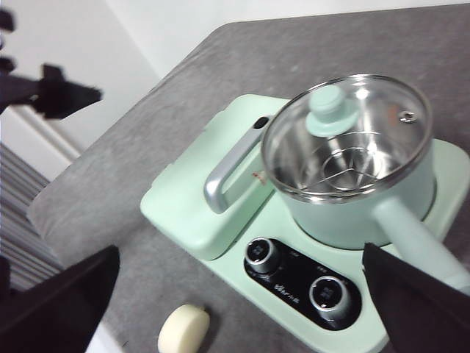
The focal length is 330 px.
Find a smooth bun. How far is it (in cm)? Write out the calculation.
Pixel: (183, 329)
Endpoints: (161, 328), (208, 328)
Size in pixels = 208 - 161 = 47 px
Actual size ≈ 5.5 cm
Depth = focal length * actual size / size in pixels = 330 * 5.5 / 47 = 38.6 cm
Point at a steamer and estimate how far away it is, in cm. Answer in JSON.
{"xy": [352, 165], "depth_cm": 35.3}
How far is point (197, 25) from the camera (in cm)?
114.7
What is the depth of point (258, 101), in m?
0.503
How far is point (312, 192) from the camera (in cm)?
28.2
